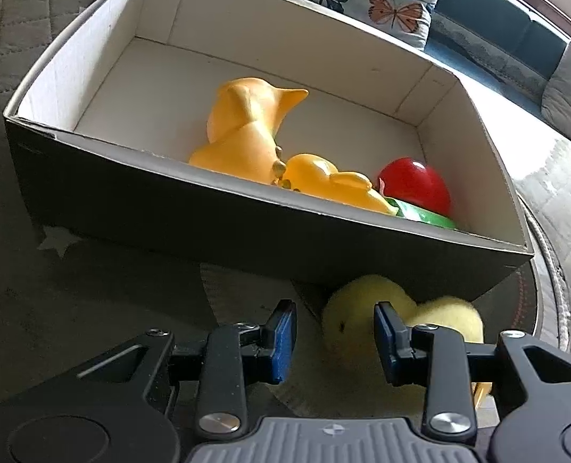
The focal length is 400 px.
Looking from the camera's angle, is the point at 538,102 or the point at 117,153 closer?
the point at 117,153

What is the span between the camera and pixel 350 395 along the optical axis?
18.7 cm

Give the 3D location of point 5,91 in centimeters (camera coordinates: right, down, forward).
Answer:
(-20.8, -9.6, 22.1)

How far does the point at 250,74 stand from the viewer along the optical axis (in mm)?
302

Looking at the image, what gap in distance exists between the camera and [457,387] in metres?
0.071

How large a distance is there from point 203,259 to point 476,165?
0.655 feet

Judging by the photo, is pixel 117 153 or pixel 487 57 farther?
pixel 487 57

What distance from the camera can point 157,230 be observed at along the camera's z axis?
17.6cm

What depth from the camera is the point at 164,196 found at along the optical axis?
0.153 metres

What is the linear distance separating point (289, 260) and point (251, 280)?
2.8 centimetres

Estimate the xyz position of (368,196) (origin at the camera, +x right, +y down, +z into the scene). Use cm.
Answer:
(4.4, -1.8, 20.6)

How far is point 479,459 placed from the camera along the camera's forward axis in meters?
0.051

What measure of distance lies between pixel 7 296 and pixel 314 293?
164 millimetres

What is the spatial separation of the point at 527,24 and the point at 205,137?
73.17 inches

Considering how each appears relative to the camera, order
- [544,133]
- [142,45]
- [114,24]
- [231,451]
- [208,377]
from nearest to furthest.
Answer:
[231,451], [208,377], [114,24], [142,45], [544,133]

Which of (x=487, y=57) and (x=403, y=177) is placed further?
(x=487, y=57)

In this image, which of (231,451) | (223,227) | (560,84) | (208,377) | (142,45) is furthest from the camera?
(560,84)

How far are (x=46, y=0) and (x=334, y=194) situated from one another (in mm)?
359

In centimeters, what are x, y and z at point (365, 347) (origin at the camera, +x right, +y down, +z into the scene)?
(3.3, 5.1, 16.3)

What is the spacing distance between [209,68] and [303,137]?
0.095m

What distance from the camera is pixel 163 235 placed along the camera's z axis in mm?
179

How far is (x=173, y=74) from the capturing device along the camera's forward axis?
27.2 cm

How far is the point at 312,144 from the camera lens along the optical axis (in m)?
0.280
